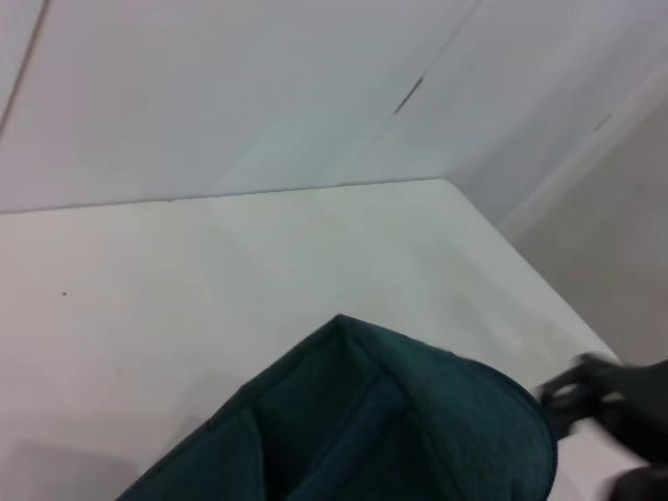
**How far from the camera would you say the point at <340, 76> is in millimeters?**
514 mm

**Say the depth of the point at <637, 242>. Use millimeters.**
1473 mm

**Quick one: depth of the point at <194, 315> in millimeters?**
443 mm

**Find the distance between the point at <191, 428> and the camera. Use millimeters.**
380 mm

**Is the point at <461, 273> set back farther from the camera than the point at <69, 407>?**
Yes

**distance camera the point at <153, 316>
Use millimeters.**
421 mm

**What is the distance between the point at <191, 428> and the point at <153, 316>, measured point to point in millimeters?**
82 mm

